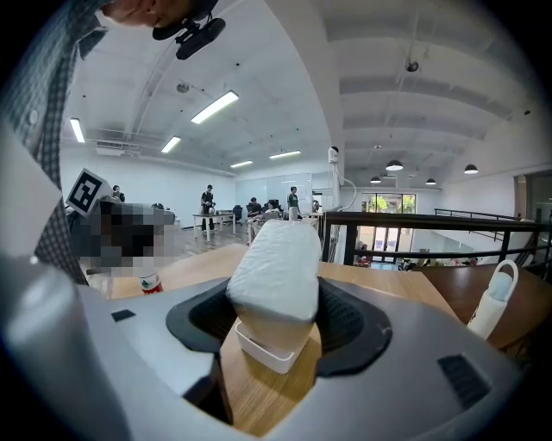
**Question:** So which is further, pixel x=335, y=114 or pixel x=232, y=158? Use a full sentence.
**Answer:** From the camera's viewpoint, the farther of pixel x=335, y=114 and pixel x=232, y=158 is pixel x=232, y=158.

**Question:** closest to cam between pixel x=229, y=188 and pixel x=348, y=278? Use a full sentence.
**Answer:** For pixel x=229, y=188 versus pixel x=348, y=278, closer to the camera is pixel x=348, y=278.

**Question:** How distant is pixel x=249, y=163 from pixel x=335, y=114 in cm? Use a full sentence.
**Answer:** distance from pixel x=335, y=114 to pixel x=249, y=163 is roughly 507 centimetres

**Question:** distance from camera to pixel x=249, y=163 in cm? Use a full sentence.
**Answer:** From where the picture was taken, pixel x=249, y=163 is about 577 centimetres away.

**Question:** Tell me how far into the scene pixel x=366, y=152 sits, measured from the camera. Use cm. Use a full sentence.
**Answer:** The distance between the lens and pixel x=366, y=152 is 430 centimetres.

